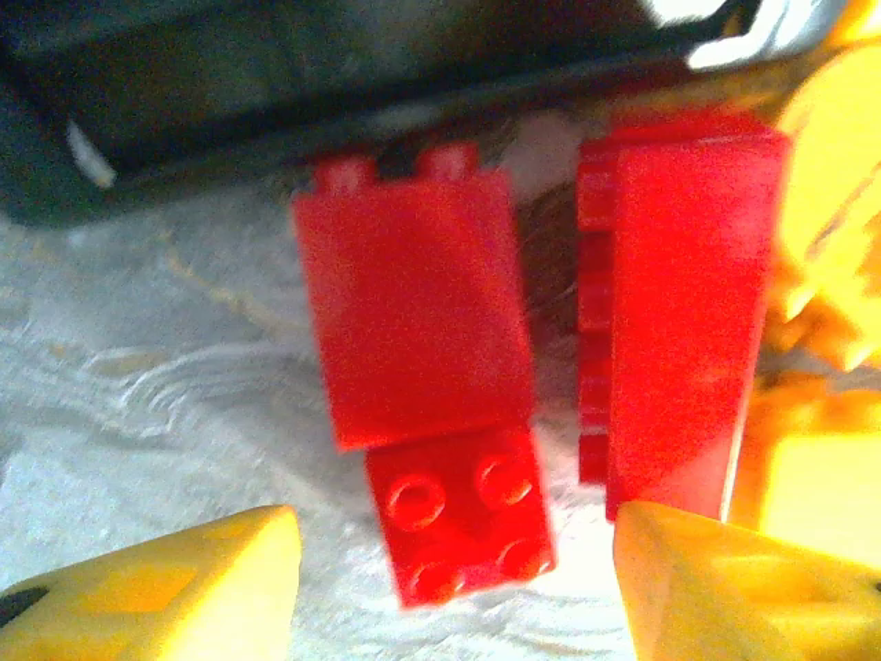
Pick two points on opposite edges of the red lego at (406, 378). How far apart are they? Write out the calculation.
Actual span: about 3.2 cm
Endpoints: (326, 389), (531, 362)
Apparent span = sqrt((531 - 326)^2 + (389 - 362)^2) = 207 px
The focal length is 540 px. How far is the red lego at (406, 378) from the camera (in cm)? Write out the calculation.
Distance = focal length * actual span / apparent span = 540 * 3.2 / 207 = 8.3 cm
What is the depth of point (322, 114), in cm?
7.4
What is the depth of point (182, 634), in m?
0.056
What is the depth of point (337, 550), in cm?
11.9
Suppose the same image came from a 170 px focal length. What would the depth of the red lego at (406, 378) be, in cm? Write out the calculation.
Distance = focal length * actual span / apparent span = 170 * 3.2 / 207 = 2.6 cm
